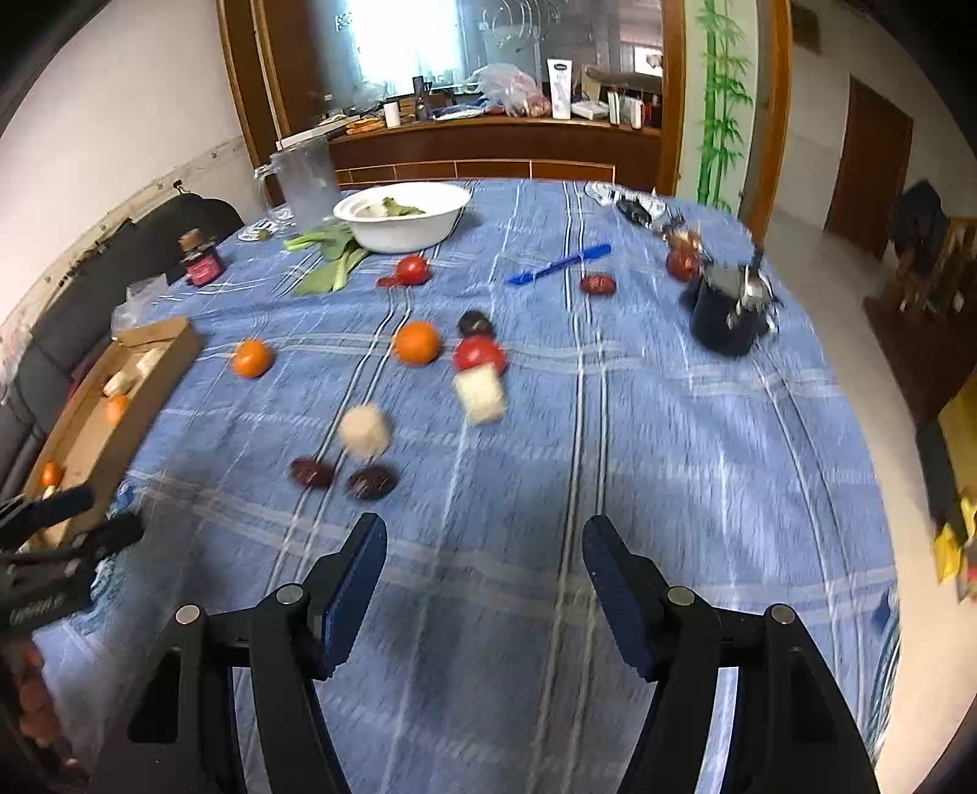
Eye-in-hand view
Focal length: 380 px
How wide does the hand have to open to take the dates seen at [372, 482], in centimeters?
About 1.9 cm, judging by the image.
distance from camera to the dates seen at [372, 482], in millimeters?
187 mm, roughly.
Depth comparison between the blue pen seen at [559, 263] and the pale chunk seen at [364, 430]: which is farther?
I think the blue pen.
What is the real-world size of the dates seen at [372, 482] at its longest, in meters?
My estimate is 0.029 m.
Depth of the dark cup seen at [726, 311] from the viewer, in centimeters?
21.2 cm from the camera.
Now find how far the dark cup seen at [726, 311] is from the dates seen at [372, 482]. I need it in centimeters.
My estimate is 25.1 cm.
